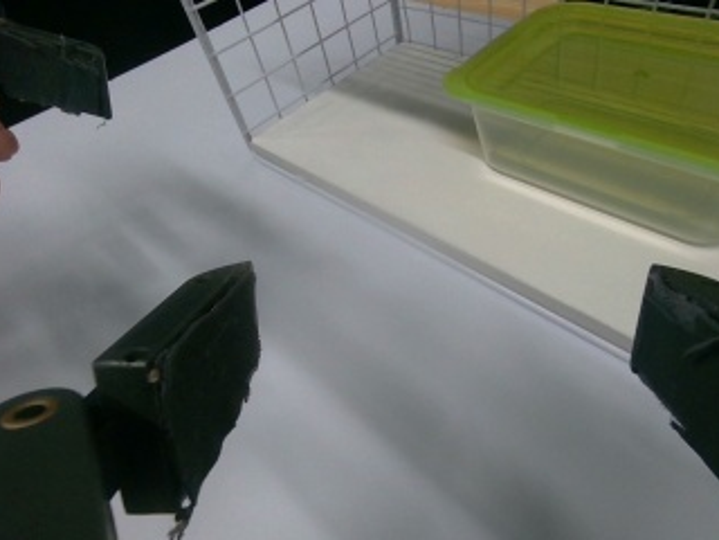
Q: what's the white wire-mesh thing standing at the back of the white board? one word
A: Grid
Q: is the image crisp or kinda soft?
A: It's a bit soft and grainy, with no really crisp detail.
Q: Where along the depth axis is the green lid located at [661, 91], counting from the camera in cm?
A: 25.5 cm
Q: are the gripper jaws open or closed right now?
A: The gripper jaws are open, with a wide gap between them.
